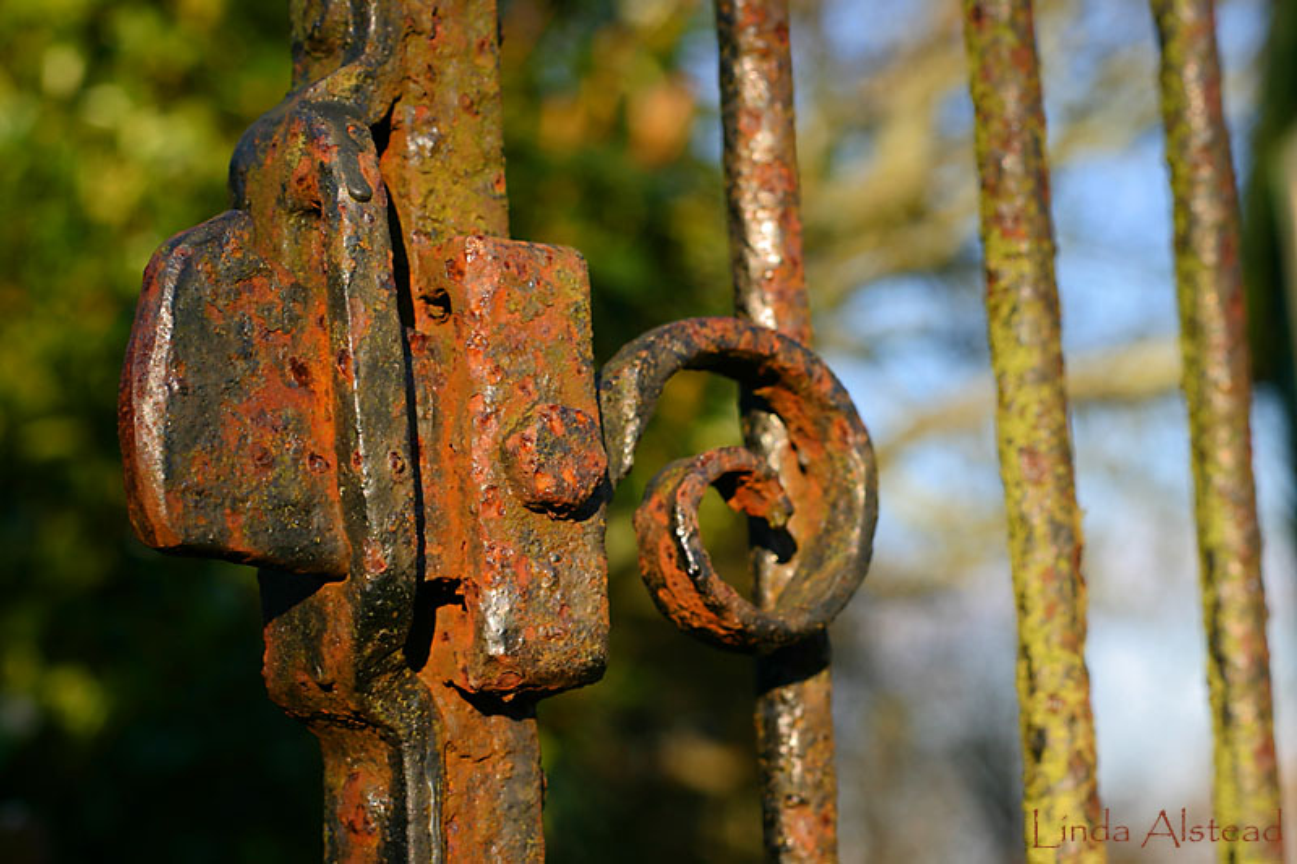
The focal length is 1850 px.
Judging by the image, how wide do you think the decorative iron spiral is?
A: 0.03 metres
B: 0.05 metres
B: 0.05 metres

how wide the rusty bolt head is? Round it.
0.02 metres

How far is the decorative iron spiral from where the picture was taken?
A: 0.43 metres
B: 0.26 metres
A: 0.43 metres

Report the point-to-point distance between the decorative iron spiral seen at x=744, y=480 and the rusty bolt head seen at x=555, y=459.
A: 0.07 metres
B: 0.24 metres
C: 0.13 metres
A: 0.07 metres

